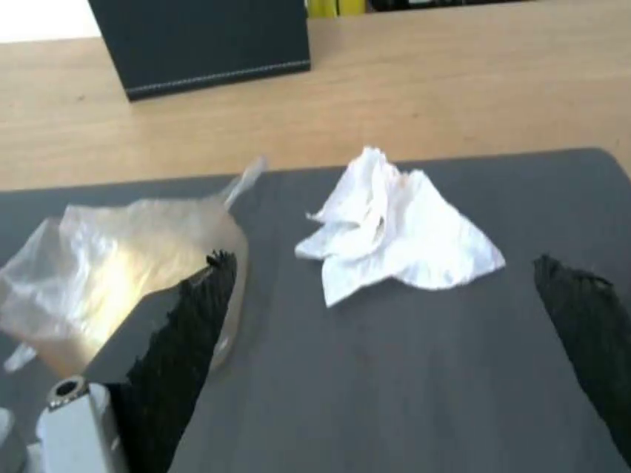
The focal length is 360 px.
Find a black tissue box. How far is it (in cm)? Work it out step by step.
Position in the image: (169, 45)
Edges: (109, 49), (308, 49)
Apparent span = 308 - 109 = 199 px
Physical span: about 19.7 cm
Distance from the camera = focal length * physical span / apparent span = 360 * 19.7 / 199 = 35.6 cm
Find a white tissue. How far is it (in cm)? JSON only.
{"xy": [389, 226], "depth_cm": 22.0}
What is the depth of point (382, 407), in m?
0.19
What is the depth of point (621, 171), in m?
0.29
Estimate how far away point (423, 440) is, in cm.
18.0
